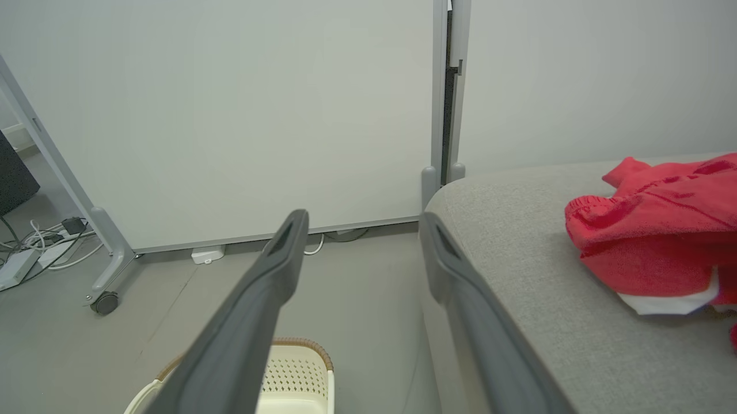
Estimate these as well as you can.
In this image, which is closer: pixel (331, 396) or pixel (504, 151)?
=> pixel (331, 396)
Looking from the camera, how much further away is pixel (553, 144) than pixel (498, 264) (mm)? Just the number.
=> 439
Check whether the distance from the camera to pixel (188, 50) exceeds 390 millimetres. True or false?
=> True.
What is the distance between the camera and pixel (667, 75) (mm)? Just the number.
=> 648
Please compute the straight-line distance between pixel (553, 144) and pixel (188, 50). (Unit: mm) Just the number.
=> 924
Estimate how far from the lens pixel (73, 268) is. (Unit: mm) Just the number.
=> 941
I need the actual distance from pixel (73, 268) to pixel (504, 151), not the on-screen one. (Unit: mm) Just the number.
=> 1472
